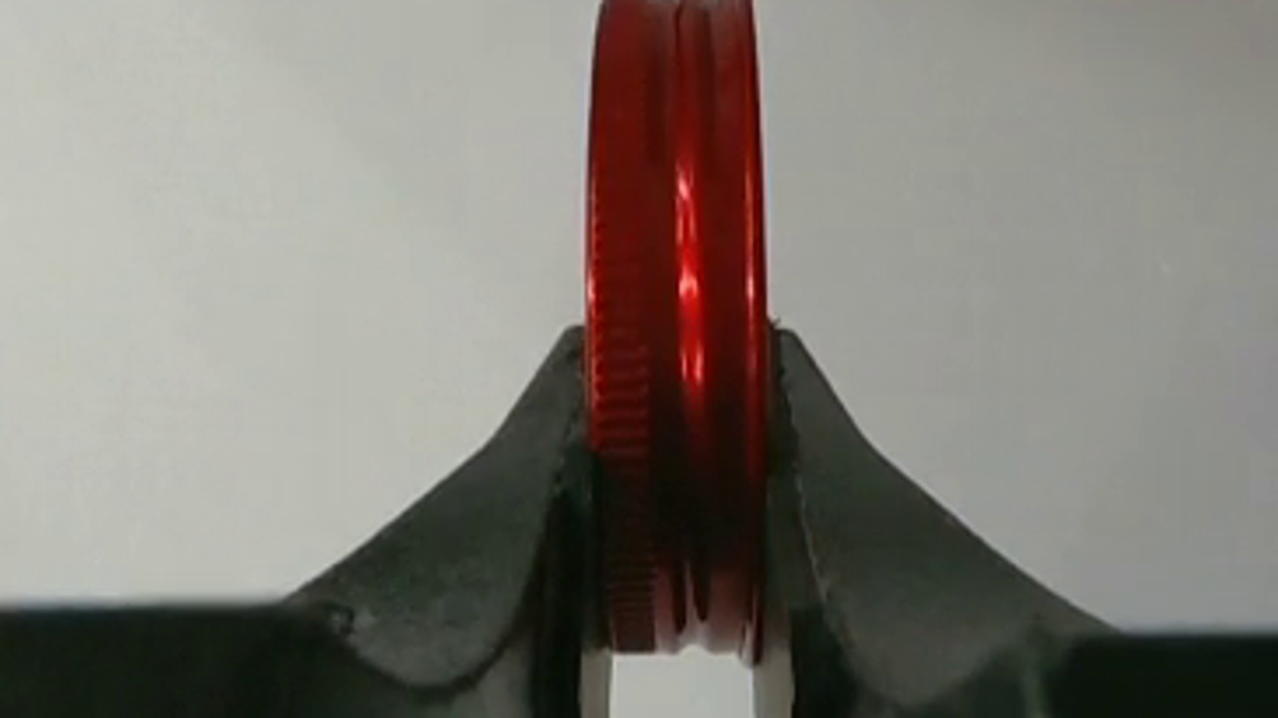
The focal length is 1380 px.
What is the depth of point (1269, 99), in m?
0.669
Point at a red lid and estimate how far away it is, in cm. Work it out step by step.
Location: (681, 278)
Edge pixels: (586, 318), (768, 318)
Span in the image = 768 − 586 = 182 px
Actual span ≈ 1.4 cm
Distance from the camera = focal length × actual span ÷ span in the image = 1380 × 1.4 ÷ 182 = 10.6 cm
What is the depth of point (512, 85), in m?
0.731
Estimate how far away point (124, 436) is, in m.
0.739
